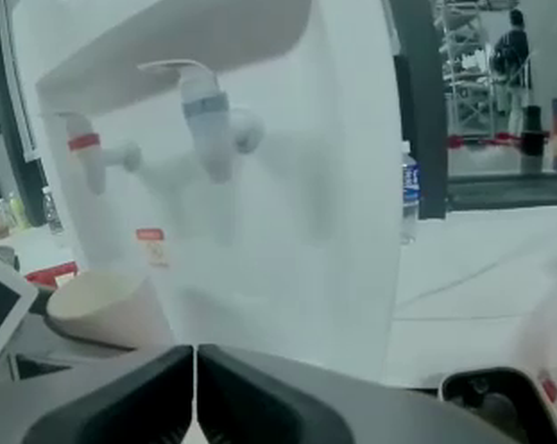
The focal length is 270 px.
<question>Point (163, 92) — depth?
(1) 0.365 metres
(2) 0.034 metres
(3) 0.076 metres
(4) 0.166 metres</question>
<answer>4</answer>
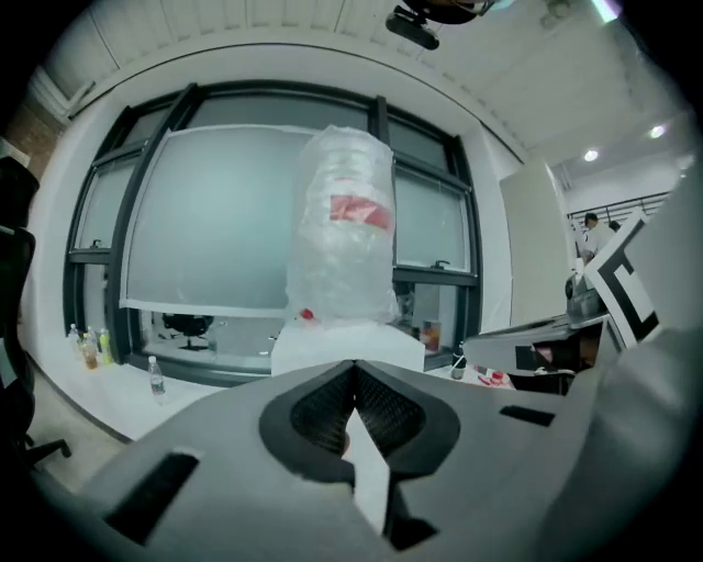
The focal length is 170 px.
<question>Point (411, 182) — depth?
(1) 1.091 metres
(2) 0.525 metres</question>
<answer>1</answer>
